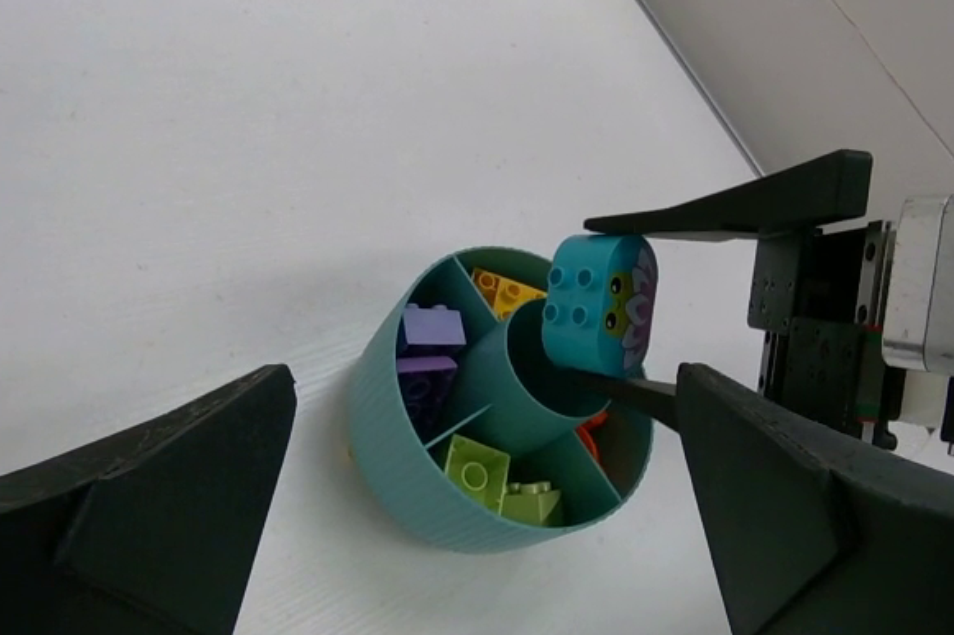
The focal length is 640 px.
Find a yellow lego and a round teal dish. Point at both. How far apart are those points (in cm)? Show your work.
Yellow lego: pixel (503, 286), depth ≈ 35.8 cm
Round teal dish: pixel (513, 404), depth ≈ 28.8 cm
Gap in the image plane ≈ 5.5 cm
Depth gap = 35.8 − 28.8 = 7.0 cm
Straight-line distance = √(gap in the image plane² + depth gap²) = √(5.5² + 7.0²) = 8.9 cm
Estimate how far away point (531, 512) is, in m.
0.306
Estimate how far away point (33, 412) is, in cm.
28.3
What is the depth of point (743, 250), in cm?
65.1
